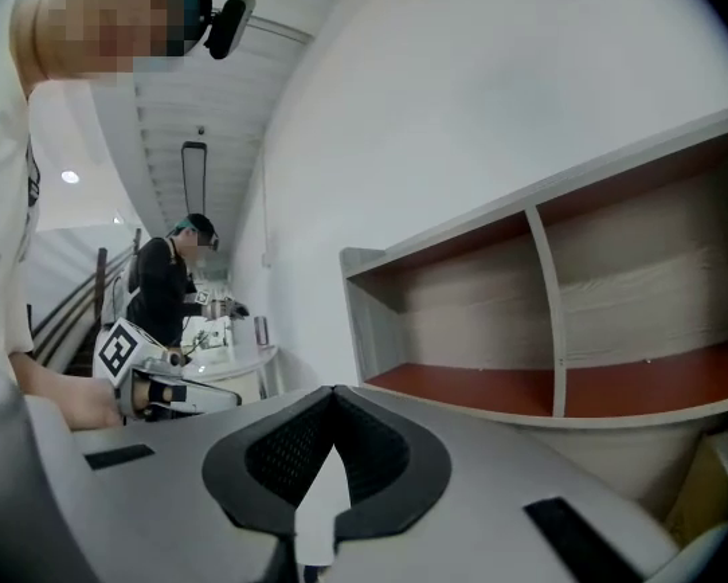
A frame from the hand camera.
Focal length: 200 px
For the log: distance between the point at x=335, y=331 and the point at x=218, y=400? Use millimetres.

547mm

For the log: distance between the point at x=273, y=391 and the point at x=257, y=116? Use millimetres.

2492mm

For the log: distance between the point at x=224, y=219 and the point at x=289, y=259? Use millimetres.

2772mm

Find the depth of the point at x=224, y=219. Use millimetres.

2794mm

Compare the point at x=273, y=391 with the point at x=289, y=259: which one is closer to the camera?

The point at x=289, y=259

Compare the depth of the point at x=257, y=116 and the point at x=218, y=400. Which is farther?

The point at x=257, y=116

